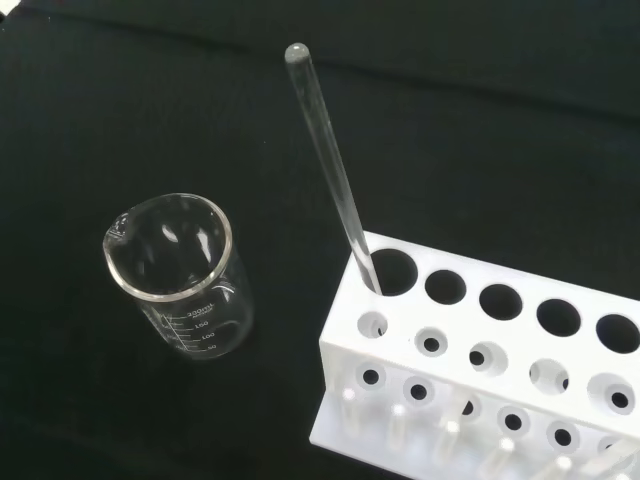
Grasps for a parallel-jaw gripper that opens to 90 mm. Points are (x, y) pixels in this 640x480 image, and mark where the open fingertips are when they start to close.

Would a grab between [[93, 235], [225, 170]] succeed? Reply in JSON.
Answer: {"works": false, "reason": "slips"}

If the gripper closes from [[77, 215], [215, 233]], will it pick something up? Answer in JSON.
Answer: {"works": false, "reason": "finger_hits_object"}

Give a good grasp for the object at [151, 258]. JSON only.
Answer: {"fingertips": [[108, 305], [251, 235]]}

